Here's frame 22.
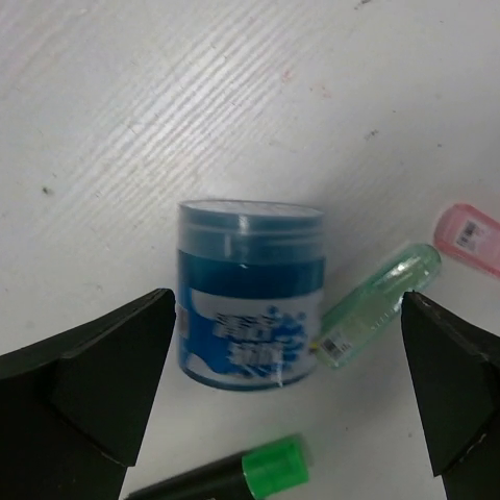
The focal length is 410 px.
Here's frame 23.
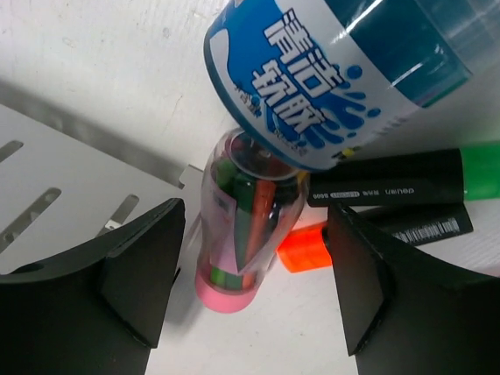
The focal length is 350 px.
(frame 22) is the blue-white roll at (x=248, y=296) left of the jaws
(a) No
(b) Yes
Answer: (b)
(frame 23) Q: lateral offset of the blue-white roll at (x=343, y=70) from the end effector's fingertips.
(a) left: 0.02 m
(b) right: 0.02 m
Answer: (b)
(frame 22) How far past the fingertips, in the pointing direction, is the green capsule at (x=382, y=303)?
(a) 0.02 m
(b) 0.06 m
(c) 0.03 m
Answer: (c)
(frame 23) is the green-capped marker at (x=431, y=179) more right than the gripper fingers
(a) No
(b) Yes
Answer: (b)
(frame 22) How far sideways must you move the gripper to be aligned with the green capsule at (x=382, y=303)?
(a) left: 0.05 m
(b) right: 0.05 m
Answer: (b)
